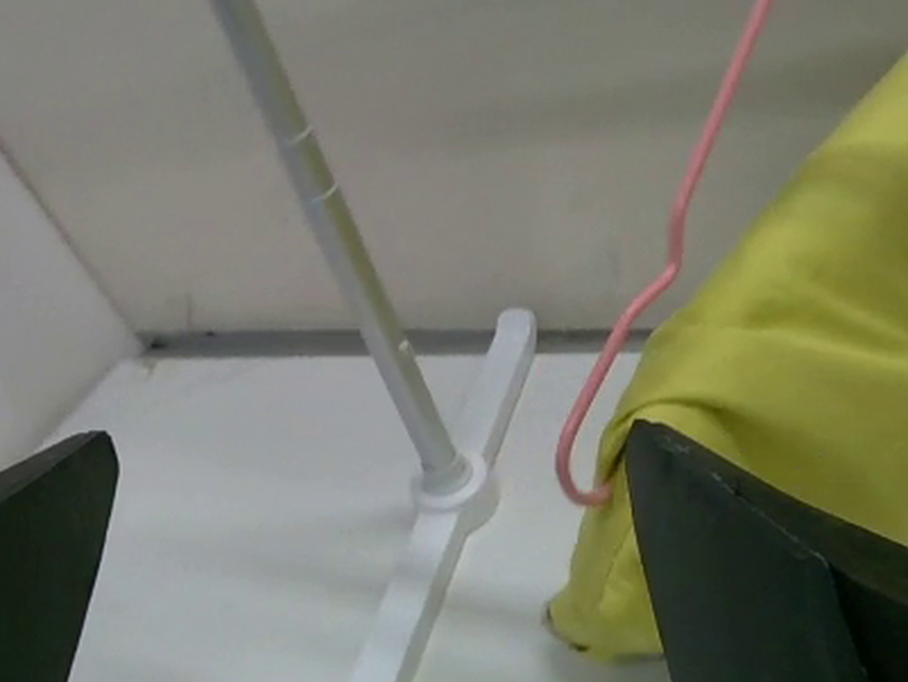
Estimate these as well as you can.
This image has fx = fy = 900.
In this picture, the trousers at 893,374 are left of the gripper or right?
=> Right
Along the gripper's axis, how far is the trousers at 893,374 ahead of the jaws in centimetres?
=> Approx. 8.1 centimetres
